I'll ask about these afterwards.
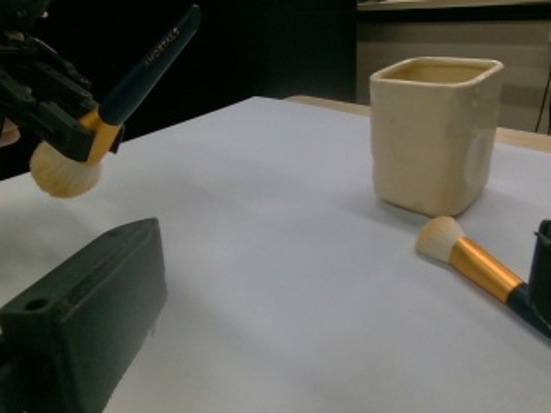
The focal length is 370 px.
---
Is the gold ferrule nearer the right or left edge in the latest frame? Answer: right
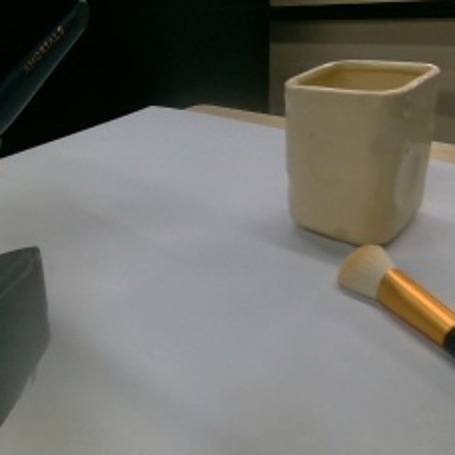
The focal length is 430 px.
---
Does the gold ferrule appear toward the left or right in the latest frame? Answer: right
